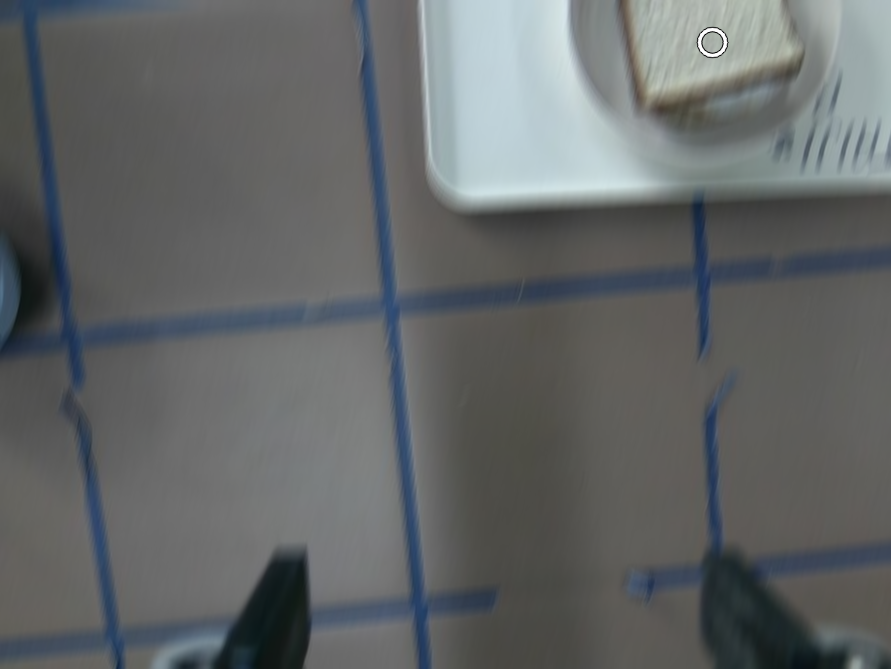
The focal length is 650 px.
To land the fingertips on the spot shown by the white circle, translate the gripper sixteen centimetres right, twenty-three centimetres up and thirty-one centimetres forward.
